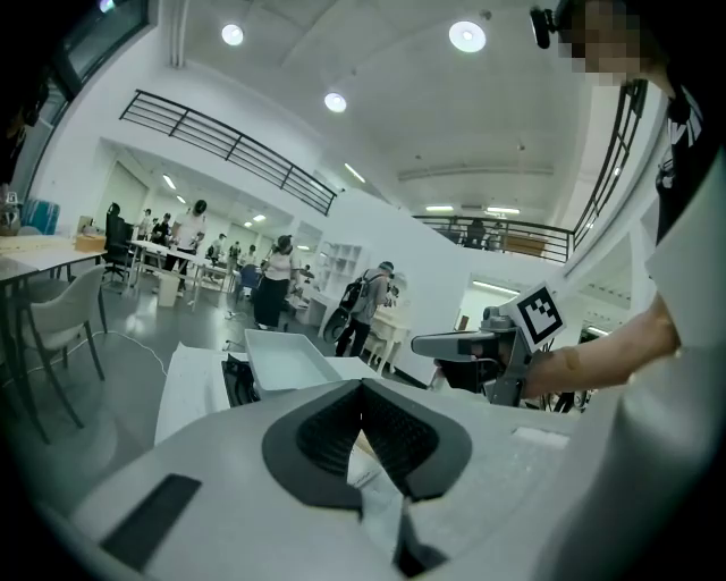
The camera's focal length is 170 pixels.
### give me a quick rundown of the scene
It's a bright, open indoor workspace with white walls, desks, chairs and an upper level behind black railings. Several people are standing around in the background, and someone at the right has an arm reaching toward a handheld device with a black-and-white marker on it. Dark gripper jaws are in the foreground, with a pale shallow tray just beyond them.

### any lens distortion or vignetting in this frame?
Yes, strong fisheye distortion with dark corners.

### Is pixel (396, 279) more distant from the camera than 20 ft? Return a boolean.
False

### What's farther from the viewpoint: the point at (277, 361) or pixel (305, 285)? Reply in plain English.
Farther: pixel (305, 285)

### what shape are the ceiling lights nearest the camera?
Round

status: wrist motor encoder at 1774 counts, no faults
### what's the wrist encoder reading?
1774 counts

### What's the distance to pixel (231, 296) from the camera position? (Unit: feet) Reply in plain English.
11 ft, roughly.

